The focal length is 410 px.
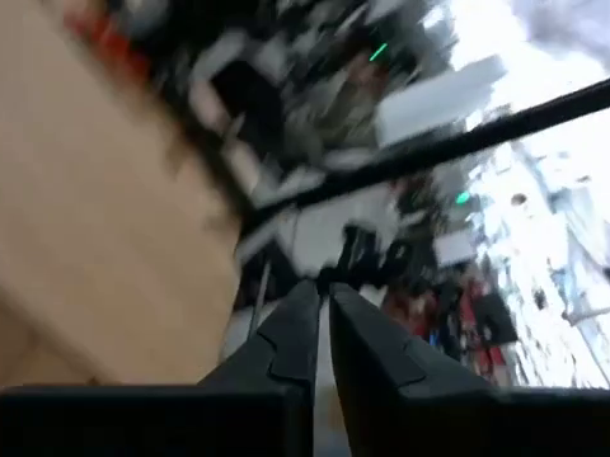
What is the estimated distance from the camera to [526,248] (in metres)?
3.09

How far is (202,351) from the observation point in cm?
35.8

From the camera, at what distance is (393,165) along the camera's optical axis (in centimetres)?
74.8

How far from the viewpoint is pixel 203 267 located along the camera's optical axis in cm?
39.5

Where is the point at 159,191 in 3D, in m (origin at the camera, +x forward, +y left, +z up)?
(0.365, 0.131, 0.034)

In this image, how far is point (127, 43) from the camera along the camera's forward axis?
63.0 centimetres

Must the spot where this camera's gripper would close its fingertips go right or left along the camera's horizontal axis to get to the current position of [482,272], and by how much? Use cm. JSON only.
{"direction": "right", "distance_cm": 136.2}

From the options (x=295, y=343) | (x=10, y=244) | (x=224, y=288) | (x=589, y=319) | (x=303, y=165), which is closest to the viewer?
(x=295, y=343)

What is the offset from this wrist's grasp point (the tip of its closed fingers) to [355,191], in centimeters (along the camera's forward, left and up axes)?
(66.9, -8.7, 9.0)

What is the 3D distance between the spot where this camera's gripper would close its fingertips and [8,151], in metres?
0.24

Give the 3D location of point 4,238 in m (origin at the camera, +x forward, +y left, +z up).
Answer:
(0.223, 0.169, -0.005)

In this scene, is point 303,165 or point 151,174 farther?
point 303,165

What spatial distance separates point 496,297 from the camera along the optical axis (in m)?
3.17

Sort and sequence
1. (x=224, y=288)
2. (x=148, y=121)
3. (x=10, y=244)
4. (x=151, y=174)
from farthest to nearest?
(x=148, y=121), (x=224, y=288), (x=151, y=174), (x=10, y=244)

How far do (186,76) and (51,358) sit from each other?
514 millimetres

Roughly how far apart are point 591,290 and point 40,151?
345.5 centimetres

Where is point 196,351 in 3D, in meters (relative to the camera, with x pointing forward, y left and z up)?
(0.350, 0.094, -0.106)

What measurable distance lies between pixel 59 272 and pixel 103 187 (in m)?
0.08

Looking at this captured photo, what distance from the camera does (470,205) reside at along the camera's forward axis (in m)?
3.26

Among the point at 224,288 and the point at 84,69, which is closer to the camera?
the point at 84,69

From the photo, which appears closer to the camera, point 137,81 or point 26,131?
point 26,131

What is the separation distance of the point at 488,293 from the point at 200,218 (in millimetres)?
3202

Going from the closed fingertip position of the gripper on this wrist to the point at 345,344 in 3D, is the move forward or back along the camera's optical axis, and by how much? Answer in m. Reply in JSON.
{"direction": "back", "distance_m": 0.021}

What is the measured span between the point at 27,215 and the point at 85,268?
1.96 inches

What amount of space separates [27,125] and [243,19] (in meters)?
0.47

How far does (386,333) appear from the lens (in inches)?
3.01

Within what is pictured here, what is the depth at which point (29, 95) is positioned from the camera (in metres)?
0.27
